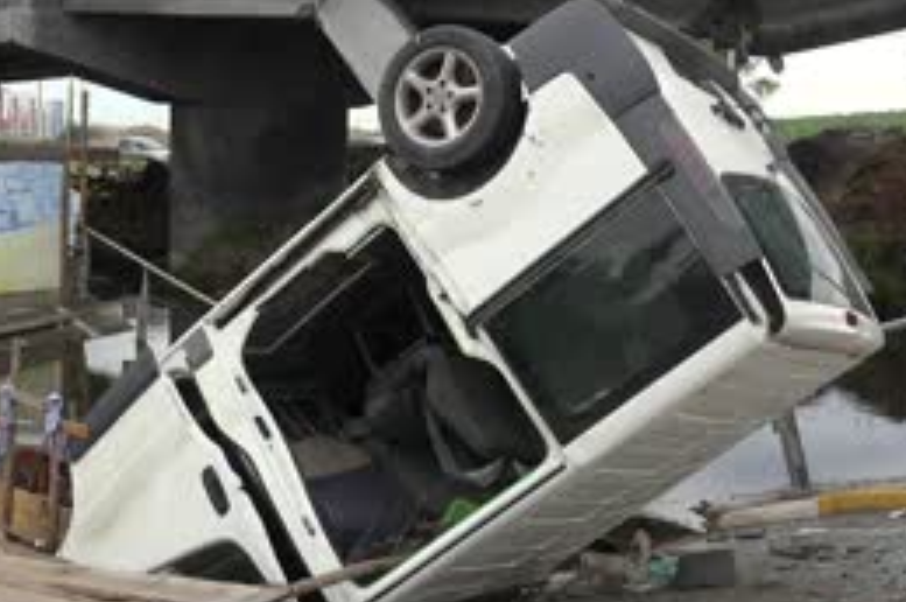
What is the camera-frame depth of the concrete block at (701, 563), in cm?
761.3
